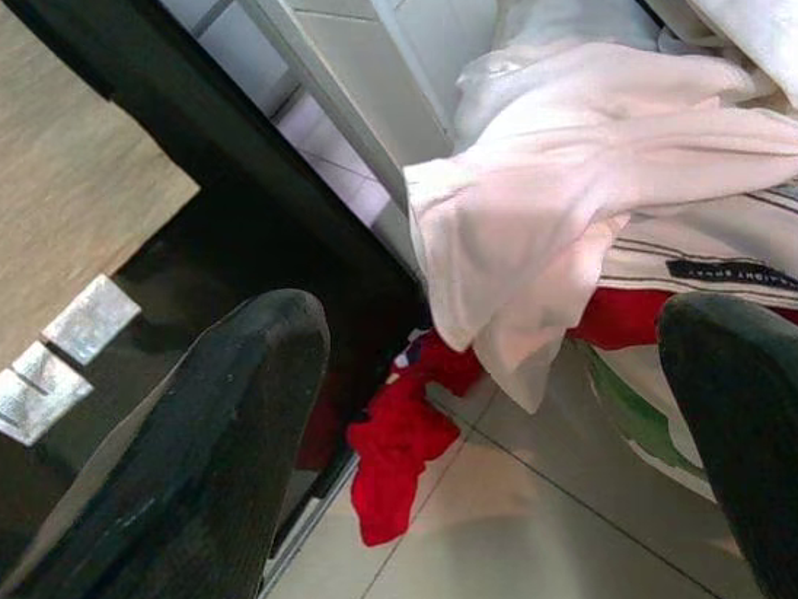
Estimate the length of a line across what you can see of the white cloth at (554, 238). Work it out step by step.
Physical span ≈ 16.5 cm
Opposite edges: (463, 348), (707, 57)
Apparent span = √((707 − 463)² + (348 − 57)²) = 380 px
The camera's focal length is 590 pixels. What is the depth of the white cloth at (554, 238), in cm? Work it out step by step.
Depth = focal length × physical span ÷ apparent span = 590 × 16.5 ÷ 380 = 25.6 cm
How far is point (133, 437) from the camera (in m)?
0.061
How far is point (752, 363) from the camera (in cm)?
7.6
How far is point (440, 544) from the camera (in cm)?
85.4
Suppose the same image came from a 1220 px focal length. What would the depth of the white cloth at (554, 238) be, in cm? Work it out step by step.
Depth = focal length × physical span ÷ apparent span = 1220 × 16.5 ÷ 380 = 53.0 cm
